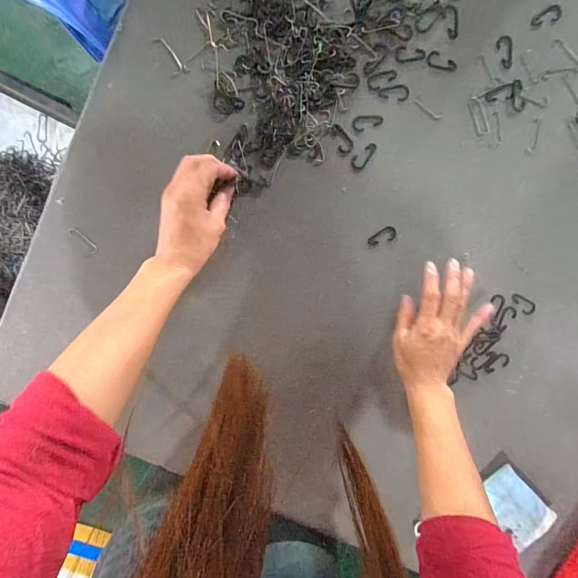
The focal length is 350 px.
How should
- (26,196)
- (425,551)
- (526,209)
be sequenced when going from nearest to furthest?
(425,551) → (526,209) → (26,196)

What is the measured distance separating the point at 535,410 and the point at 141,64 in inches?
26.53

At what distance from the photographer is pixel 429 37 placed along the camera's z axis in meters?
0.408

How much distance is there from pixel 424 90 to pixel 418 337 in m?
0.295

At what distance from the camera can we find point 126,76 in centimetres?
40.1

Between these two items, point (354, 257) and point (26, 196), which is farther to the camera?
point (26, 196)

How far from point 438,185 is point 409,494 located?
39.0 cm

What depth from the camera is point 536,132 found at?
16.95 inches

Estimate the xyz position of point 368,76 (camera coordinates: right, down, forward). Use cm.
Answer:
(9.4, -25.1, 41.1)

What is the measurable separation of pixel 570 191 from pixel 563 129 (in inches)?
3.02

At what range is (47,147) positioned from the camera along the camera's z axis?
0.567 m

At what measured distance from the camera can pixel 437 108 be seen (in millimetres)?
422

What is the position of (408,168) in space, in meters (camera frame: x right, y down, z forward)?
(0.148, -0.150, 0.432)

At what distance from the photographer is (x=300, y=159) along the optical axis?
42.1 cm

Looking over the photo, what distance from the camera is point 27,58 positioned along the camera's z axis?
3.457 ft

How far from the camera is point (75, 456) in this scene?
0.819ft

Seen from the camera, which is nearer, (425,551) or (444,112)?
(425,551)

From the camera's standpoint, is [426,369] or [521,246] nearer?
[426,369]

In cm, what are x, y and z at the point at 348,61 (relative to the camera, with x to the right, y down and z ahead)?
(7.0, -26.6, 40.8)

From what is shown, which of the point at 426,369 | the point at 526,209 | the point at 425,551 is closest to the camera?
the point at 425,551

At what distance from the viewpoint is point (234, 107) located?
0.410m

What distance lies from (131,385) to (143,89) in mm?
333

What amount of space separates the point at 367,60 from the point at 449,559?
51.8cm
